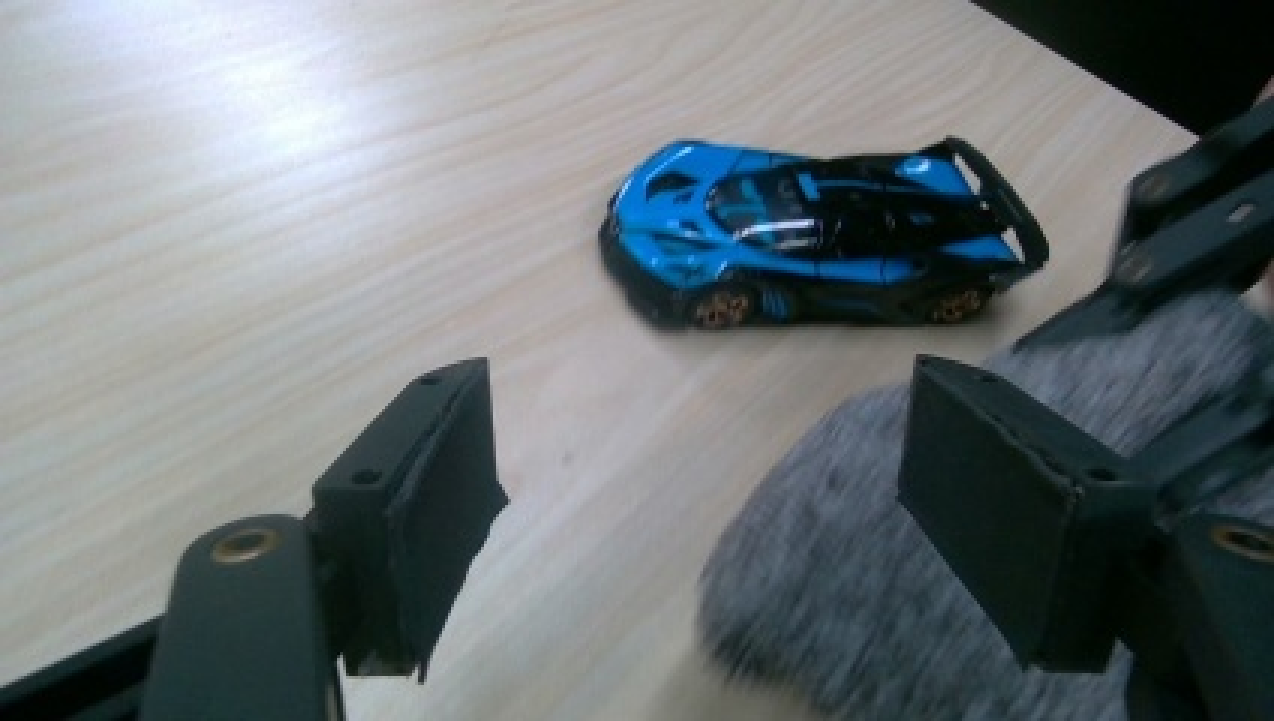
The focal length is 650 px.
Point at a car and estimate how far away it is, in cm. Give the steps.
Location: (749, 232)
Edges: (599, 236), (1041, 232)
Size in the image = √((1041 - 599)² + (236 - 232)²) = 442 px
Physical size ≈ 15.5 cm
Distance from the camera = focal length × physical size / size in the image = 650 × 15.5 / 442 = 22.8 cm
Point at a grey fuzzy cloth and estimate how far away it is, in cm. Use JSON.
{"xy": [842, 617], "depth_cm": 13.3}
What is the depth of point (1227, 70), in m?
0.427
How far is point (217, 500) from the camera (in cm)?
15.4
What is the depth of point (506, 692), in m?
0.144
